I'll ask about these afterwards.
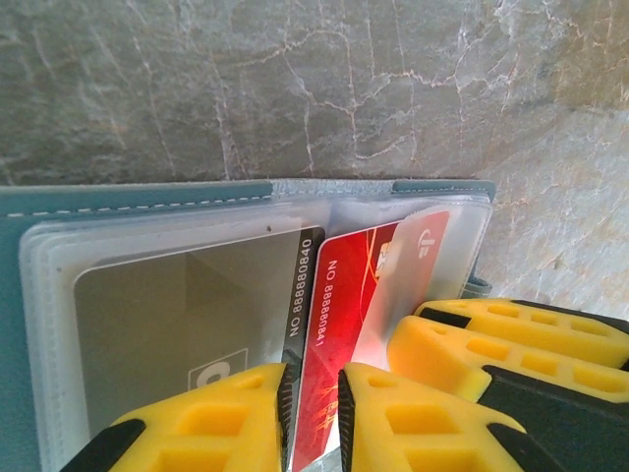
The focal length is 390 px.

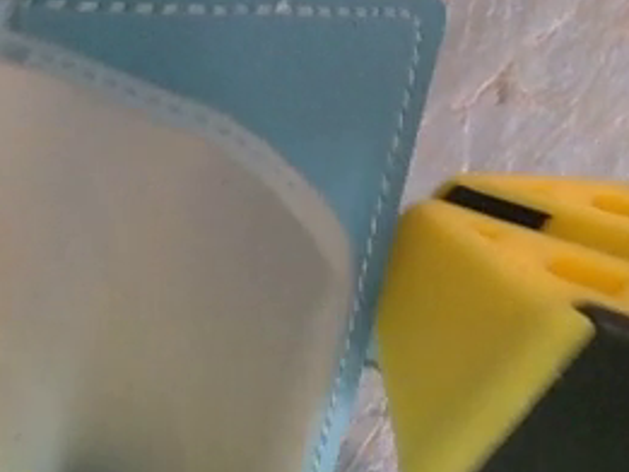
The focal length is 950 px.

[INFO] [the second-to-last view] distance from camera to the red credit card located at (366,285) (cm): 11
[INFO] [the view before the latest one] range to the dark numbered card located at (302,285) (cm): 10
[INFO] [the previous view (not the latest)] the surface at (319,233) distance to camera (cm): 10
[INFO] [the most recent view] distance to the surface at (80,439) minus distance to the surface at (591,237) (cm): -4
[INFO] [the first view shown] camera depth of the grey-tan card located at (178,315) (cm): 8
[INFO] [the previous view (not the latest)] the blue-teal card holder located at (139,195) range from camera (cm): 7
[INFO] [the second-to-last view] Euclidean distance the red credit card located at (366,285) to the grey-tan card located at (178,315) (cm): 5
